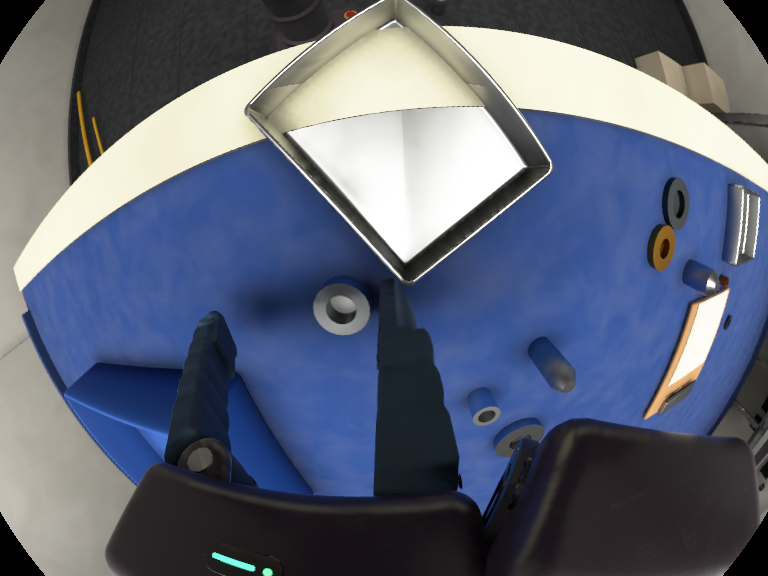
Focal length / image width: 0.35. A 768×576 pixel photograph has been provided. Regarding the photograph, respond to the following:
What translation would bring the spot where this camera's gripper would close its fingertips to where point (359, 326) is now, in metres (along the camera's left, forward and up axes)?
(0.018, 0.004, -0.018)

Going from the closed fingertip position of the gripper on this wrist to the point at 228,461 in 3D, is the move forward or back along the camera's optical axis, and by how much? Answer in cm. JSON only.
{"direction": "back", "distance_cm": 12.8}

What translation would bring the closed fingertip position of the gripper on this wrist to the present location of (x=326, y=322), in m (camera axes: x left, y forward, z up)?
(0.042, 0.003, -0.016)

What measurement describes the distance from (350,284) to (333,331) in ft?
0.132

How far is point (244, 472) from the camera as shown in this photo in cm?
7.4

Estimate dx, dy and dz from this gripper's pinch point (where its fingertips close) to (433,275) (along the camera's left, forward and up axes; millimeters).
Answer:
(-38, 7, 20)

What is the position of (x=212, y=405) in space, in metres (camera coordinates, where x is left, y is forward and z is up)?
(0.082, 0.101, -0.056)

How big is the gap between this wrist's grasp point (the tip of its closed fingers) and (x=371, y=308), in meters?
0.021

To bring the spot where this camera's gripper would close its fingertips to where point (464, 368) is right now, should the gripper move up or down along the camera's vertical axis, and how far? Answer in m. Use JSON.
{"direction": "down", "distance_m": 0.064}

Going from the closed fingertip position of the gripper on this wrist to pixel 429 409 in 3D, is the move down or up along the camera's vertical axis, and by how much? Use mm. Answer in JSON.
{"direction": "down", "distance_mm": 26}

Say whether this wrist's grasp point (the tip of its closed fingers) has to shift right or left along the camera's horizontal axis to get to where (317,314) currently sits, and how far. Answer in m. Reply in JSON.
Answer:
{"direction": "left", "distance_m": 0.049}

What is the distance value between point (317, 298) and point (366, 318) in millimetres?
39

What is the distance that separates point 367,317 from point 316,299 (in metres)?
0.039

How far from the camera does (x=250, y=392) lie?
0.252 metres

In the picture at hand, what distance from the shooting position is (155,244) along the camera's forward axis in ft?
0.628

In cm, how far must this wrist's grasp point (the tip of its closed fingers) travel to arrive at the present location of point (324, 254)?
5.6

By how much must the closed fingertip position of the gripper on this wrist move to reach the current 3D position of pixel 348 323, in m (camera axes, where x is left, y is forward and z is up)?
(0.026, 0.003, -0.016)

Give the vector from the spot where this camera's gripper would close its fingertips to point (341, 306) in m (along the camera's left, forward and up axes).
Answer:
(0.033, 0.018, -0.004)

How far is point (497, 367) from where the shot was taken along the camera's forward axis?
0.234 metres

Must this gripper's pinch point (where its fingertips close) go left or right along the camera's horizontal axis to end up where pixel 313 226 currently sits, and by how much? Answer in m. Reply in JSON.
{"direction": "left", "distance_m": 0.051}
